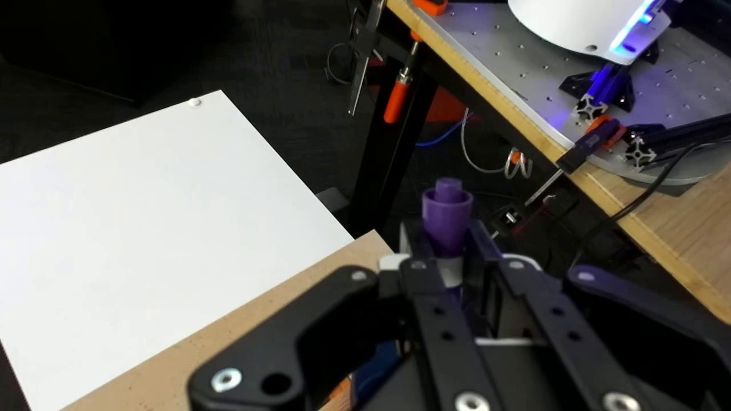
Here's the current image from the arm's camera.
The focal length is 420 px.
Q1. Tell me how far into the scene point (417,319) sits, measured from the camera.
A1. 3.7 in

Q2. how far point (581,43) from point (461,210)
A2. 15.6 in

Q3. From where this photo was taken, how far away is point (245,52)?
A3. 60.8 in

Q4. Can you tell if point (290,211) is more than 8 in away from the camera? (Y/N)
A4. Y

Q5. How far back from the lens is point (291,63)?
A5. 61.2 in

